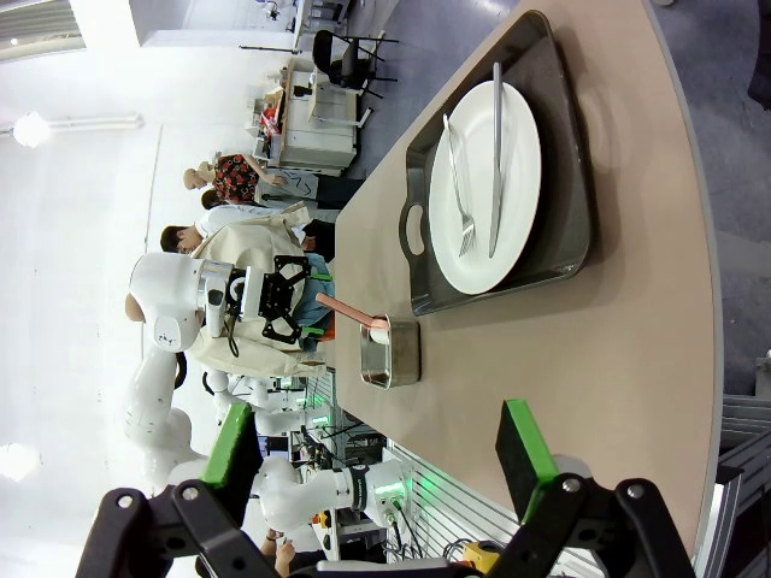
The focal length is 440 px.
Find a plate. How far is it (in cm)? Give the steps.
Position in the image: (475, 271)
Endpoints: (471, 292), (493, 121)
Apparent size = sqrt((493 - 471)^2 + (292 - 121)^2) = 172 px
Actual size ≈ 20.9 cm
Depth = focal length * actual size / apparent size = 440 * 20.9 / 172 = 53.5 cm
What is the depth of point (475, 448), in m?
0.538
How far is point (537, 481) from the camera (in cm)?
9.5
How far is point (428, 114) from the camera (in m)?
0.700
